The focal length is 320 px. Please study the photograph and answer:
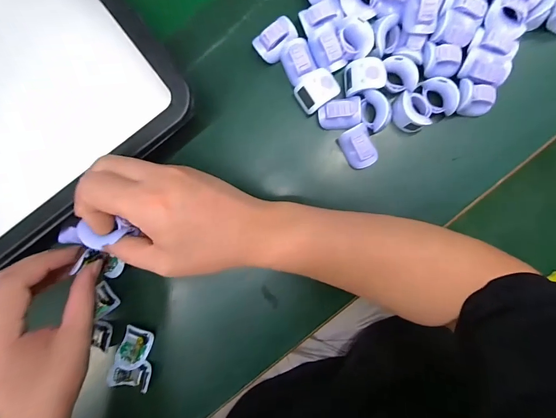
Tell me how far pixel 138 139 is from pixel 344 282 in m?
0.209

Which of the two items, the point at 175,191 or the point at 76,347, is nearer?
the point at 175,191

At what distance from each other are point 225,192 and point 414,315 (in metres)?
0.195

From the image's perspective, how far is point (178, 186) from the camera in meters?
0.229

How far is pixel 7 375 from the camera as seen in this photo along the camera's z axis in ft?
0.777

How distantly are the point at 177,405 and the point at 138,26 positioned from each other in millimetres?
397

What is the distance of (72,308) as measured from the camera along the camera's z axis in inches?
11.11

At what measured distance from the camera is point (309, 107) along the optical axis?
0.312m

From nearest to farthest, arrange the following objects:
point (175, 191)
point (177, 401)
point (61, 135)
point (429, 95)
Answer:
point (175, 191), point (429, 95), point (177, 401), point (61, 135)

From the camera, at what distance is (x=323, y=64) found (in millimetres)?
314

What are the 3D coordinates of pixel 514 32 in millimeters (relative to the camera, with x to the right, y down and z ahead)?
(219, -164, 285)

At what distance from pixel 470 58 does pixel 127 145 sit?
317 mm

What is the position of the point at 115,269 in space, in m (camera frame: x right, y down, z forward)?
(-0.163, 0.060, 0.335)

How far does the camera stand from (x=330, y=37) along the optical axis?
0.297 m

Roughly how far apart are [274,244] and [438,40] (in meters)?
0.241

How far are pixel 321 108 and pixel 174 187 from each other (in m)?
0.165

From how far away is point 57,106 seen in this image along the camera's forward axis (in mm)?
472

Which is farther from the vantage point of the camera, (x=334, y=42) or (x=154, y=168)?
(x=334, y=42)

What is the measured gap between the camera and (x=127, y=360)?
350mm

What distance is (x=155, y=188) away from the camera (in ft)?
0.732

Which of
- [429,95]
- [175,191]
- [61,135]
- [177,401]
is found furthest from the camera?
[61,135]

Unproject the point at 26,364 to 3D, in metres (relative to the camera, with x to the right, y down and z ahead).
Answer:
(-0.178, 0.109, 0.241)
